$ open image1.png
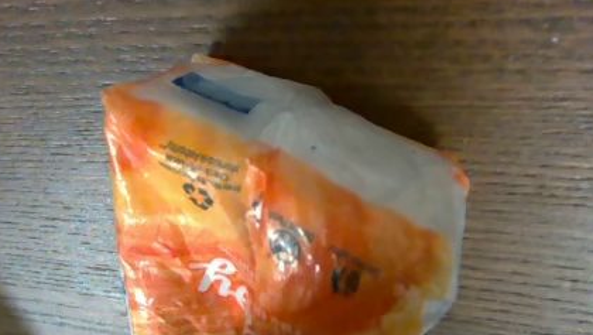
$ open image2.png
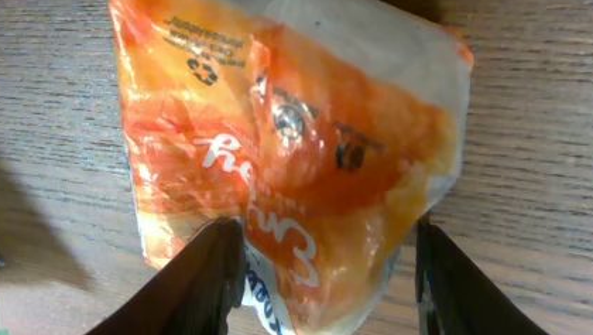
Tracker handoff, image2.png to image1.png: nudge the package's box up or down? down
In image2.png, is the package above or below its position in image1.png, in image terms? above
